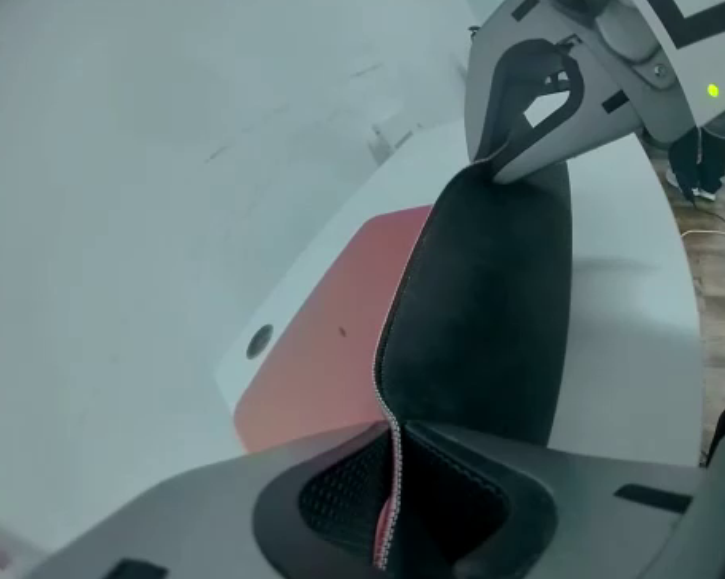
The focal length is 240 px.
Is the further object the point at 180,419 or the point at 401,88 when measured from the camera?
the point at 401,88

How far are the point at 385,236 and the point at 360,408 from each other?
0.787 ft

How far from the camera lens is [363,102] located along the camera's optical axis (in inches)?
31.77

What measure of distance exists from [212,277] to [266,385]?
1.174 feet

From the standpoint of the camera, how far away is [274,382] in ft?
0.894

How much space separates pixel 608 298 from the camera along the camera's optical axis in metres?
0.154

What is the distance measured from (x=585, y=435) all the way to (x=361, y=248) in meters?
0.339

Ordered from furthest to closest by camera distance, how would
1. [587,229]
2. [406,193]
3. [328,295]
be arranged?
[406,193] > [328,295] > [587,229]

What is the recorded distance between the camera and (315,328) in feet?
0.961

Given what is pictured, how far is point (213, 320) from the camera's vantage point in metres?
0.516

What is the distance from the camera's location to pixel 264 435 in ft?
0.730

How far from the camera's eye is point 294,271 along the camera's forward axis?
494 millimetres

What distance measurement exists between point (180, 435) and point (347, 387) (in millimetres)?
540

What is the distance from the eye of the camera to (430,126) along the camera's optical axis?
43.09 inches

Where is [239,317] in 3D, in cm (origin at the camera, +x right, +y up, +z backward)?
(-30.0, -6.4, -55.6)

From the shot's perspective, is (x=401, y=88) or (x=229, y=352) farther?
(x=401, y=88)

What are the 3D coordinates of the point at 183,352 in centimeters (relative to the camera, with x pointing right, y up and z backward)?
(-40.2, -13.2, -46.7)

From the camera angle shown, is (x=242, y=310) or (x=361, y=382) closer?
(x=361, y=382)

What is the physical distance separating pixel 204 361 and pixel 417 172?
0.624 meters

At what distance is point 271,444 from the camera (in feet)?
0.681

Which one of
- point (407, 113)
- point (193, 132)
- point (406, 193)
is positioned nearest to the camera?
point (406, 193)

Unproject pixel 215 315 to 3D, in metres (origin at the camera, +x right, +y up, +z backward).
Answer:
(-0.343, -0.056, -0.519)

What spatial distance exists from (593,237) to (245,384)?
0.484 meters
